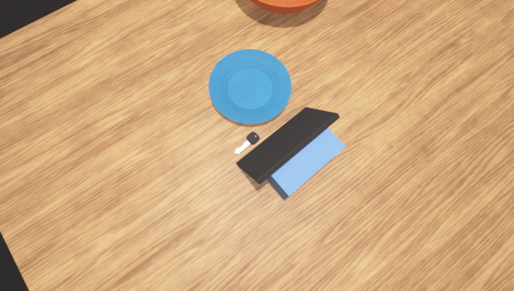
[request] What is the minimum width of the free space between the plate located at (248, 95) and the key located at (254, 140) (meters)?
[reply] Approx. 0.016 m
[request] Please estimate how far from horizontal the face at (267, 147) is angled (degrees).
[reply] Approx. 52°
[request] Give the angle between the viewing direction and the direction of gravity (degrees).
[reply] Approx. 16°
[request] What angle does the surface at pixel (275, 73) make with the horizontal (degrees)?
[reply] Approx. 23°
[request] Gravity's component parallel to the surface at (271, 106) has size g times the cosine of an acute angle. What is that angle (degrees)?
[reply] Approx. 67°
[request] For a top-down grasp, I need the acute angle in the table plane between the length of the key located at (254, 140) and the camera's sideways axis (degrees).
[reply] Approx. 42°
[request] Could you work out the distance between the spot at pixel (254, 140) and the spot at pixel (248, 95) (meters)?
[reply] Approx. 0.082 m
